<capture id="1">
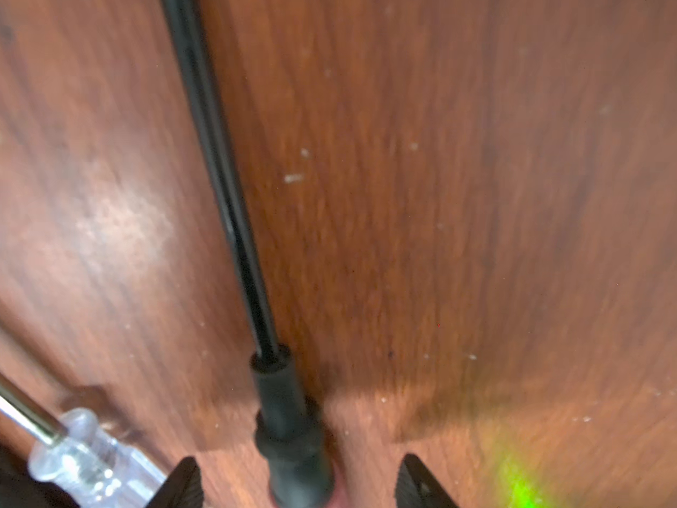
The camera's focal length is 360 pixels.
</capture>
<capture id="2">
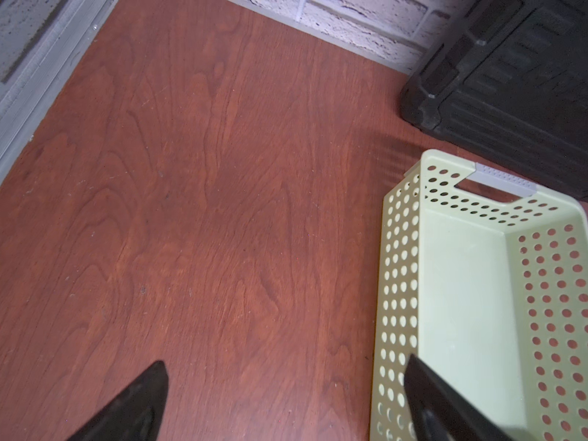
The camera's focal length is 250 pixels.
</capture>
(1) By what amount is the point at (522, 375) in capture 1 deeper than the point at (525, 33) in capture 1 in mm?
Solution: roughly 38 mm
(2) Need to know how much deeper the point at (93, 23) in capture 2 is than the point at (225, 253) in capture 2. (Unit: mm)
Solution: roughly 70 mm
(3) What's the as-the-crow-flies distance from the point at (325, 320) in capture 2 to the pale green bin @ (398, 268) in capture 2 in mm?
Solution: roughly 93 mm
